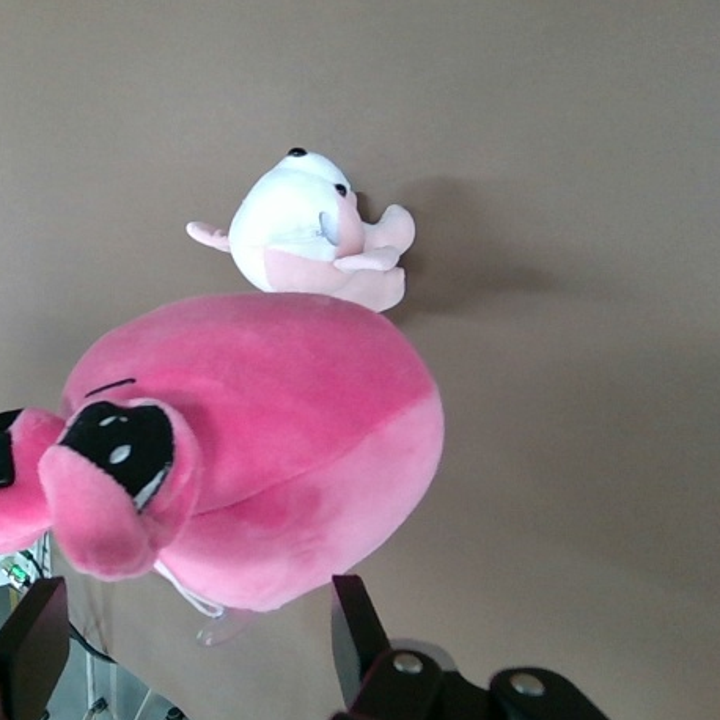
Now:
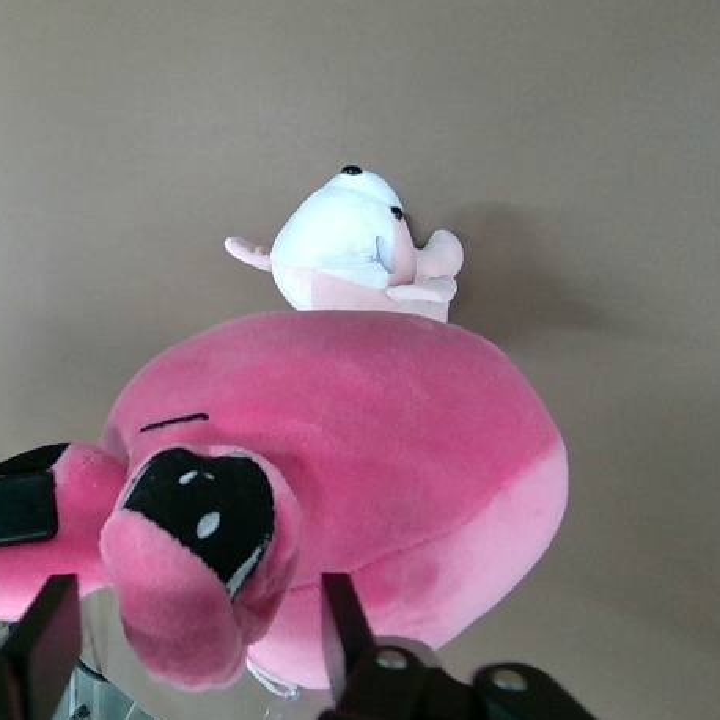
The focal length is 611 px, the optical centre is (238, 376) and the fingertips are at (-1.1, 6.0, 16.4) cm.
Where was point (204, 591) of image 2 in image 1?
[114, 501]
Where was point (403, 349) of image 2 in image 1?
[297, 321]
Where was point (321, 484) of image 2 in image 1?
[221, 428]
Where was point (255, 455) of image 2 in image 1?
[163, 403]
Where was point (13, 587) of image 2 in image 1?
out of view
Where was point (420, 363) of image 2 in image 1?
[310, 331]
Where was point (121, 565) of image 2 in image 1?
[52, 485]
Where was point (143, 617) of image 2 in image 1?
[67, 521]
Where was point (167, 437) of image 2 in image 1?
[101, 397]
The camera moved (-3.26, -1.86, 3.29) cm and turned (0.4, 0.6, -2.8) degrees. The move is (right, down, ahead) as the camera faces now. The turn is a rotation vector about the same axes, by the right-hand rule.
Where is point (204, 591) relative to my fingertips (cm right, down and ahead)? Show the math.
Match in image 1: (114, 501)
Lens distortion: small
Corrected for the turn = (114, 501) rotated by (-0.4, -0.6, 2.8) degrees = (101, 499)
Disparity in x = 101 - 204 = -103 px
Pixels from centre = 101 - 238 = -137 px
Depth = (focal length × move right - pixels from centre × move ahead) / disparity = (611 × (-3.26) - (-137) × 3.29) / (-103) = (-1991.86 - (-450.73)) / (-103) = -1541.13 / (-103) = 15.0 cm
Right of the camera = (x - centre x) × depth / focal length = (204 - 238) × 15.0 / 611 = -0.8 cm
Down from the camera = (y - centre y) × depth / focal length = (591 - 376) × 15.0 / 611 = 5.3 cm
From the fingertips = (right, down, depth) - fingertips = (-0.8, 5.3, 15.0) - (-1.1, 6.0, 16.4) = (0.3, -0.7, -1.4) cm
Would the fingertips close on that exact spot? yes
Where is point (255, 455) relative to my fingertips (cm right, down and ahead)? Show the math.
Match in image 1: (163, 403)
Lens distortion: small
Corrected for the turn = (163, 403) rotated by (-0.4, -0.6, 2.8) degrees = (155, 403)
Disparity in x = 155 - 255 = -100 px
Pixels from centre = 155 - 238 = -83 px
Depth = (focal length × move right - pixels from centre × move ahead) / disparity = (611 × (-3.26) - (-83) × 3.29) / (-100) = (-1991.86 - (-273.07)) / (-100) = -1718.79 / (-100) = 17.2 cm
Right of the camera = (x - centre x) × depth / focal length = (255 - 238) × 17.2 / 611 = 0.5 cm
Down from the camera = (y - centre y) × depth / focal length = (455 - 376) × 17.2 / 611 = 2.2 cm
From the fingertips = (right, down, depth) - fingertips = (0.5, 2.2, 17.2) - (-1.1, 6.0, 16.4) = (1.6, -3.8, 0.8) cm
Would the fingertips close on that exact spot? no
